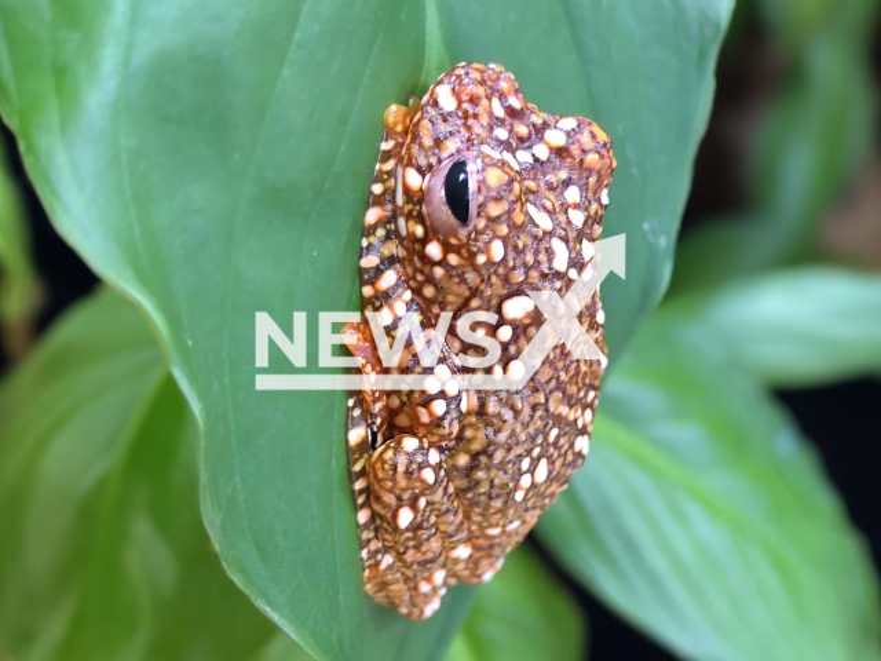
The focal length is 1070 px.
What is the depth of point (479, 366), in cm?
9.0
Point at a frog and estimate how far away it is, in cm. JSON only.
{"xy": [457, 260], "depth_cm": 8.5}
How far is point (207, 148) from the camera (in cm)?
7.5
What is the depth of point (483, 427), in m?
0.09
